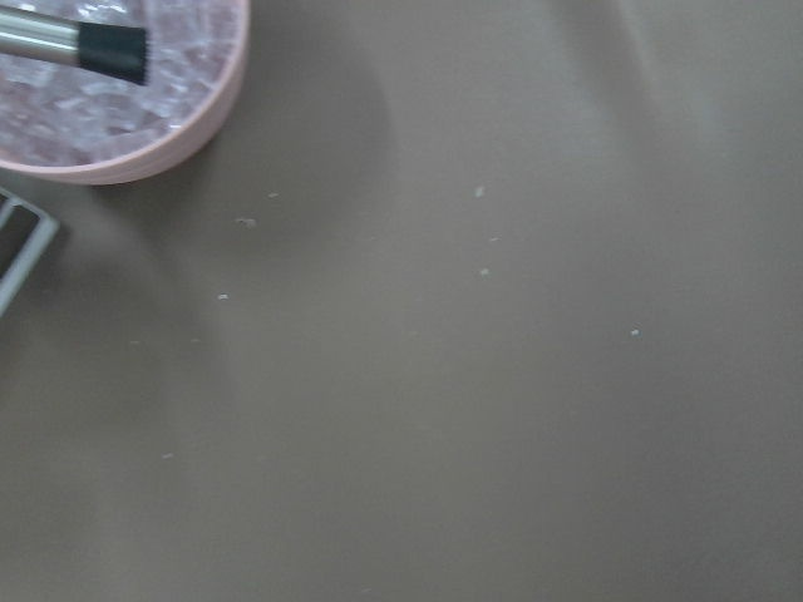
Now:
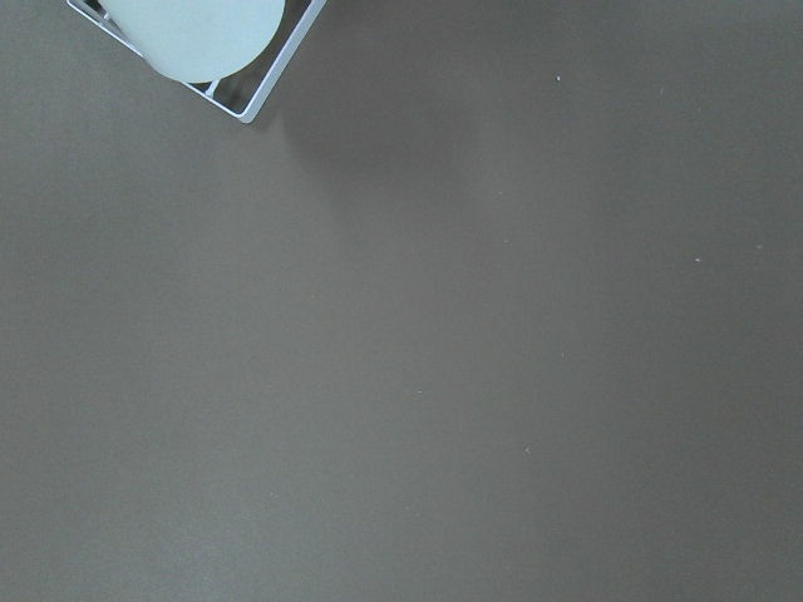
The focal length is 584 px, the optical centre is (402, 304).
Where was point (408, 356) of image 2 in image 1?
out of view
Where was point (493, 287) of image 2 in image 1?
out of view
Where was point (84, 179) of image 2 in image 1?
out of view
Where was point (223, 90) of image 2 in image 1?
out of view
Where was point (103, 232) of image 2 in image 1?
out of view
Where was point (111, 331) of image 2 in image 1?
out of view
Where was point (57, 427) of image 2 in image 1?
out of view
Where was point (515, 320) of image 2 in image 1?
out of view
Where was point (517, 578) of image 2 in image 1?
out of view
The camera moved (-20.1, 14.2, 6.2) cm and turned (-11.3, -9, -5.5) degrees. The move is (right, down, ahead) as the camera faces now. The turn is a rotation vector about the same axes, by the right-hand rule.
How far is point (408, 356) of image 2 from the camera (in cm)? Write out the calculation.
In image 1: out of view, so can't triangulate
Depth by eye ≈ 35.3 cm
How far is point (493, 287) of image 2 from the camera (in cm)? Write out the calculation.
In image 1: out of view, so can't triangulate
Depth by eye ≈ 34.8 cm
